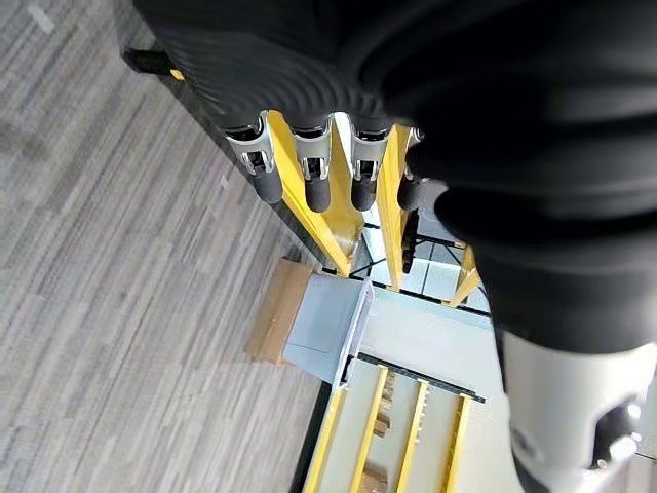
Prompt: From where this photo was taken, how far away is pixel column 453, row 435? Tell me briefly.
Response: About 233.0 cm.

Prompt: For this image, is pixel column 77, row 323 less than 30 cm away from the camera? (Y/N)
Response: N

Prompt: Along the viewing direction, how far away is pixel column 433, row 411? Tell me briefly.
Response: Roughly 238.7 cm.

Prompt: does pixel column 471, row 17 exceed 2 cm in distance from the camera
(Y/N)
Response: Y

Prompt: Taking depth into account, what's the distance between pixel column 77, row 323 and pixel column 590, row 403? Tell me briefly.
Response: ~82.5 cm

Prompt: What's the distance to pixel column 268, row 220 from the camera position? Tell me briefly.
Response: Roughly 123.2 cm from the viewpoint.

